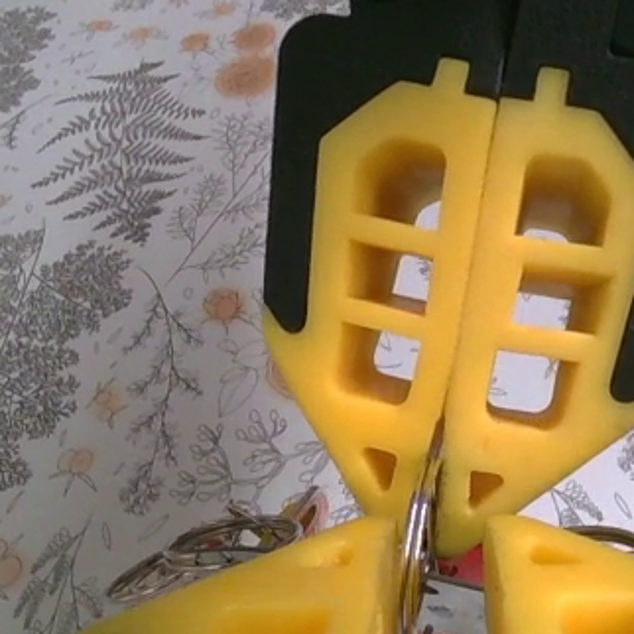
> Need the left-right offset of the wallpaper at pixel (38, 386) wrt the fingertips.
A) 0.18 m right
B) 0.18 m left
B) 0.18 m left
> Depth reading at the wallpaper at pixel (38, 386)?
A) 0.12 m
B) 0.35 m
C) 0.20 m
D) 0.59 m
B) 0.35 m
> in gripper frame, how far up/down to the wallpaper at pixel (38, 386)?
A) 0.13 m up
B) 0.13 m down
B) 0.13 m down
